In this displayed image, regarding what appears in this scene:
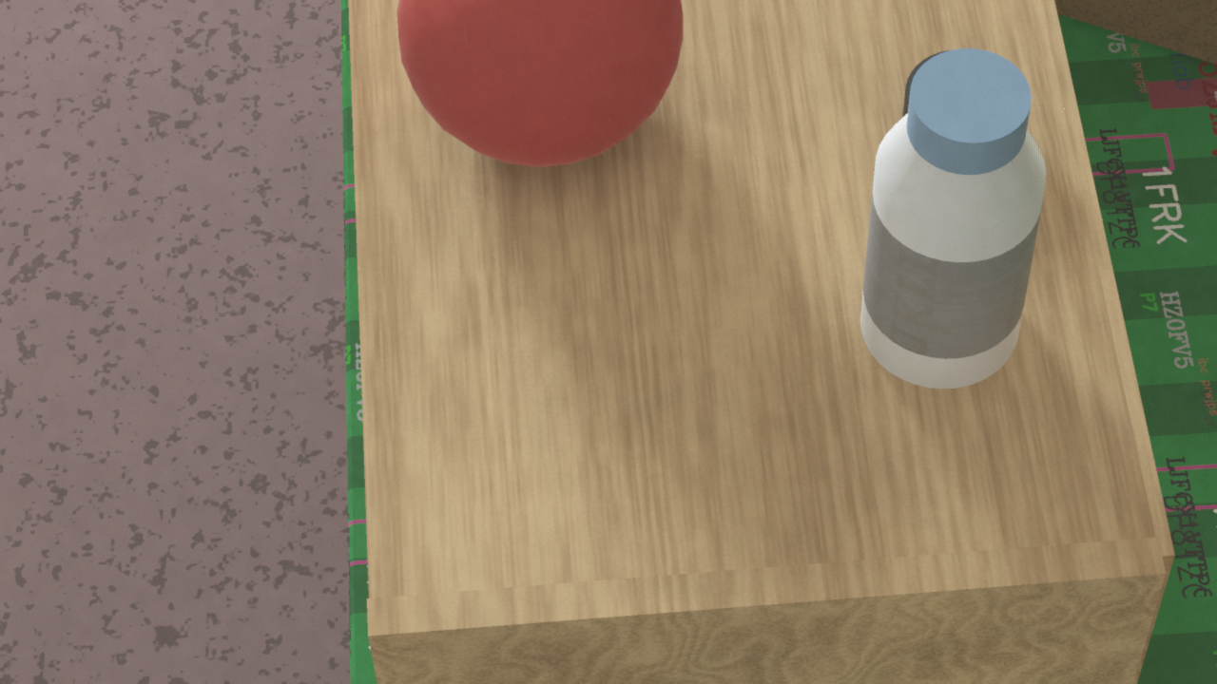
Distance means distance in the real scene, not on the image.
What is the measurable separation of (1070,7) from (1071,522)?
0.486m

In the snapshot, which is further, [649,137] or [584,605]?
[649,137]

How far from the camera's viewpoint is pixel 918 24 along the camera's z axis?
84.5cm

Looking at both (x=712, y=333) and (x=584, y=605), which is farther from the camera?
(x=712, y=333)

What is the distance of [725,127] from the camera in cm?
82.5

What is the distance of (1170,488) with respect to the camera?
106.9cm

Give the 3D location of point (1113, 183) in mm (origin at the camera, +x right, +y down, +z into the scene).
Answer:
(205, -64, 1149)

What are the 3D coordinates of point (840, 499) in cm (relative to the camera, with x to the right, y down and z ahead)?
(6.2, 4.2, 75.4)

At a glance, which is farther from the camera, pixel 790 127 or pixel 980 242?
pixel 790 127

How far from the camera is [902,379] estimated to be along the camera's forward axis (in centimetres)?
77.5

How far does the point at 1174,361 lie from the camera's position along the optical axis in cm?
110.1

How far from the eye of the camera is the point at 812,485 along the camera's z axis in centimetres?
75.7

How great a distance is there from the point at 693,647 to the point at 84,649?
1.123 meters

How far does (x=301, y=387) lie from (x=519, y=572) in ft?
3.903

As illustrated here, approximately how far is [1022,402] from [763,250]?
86mm

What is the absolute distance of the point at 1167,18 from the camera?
3.842 feet

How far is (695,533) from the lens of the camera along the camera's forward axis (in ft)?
2.458

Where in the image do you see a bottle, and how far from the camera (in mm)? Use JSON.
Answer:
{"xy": [953, 223], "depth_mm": 713}
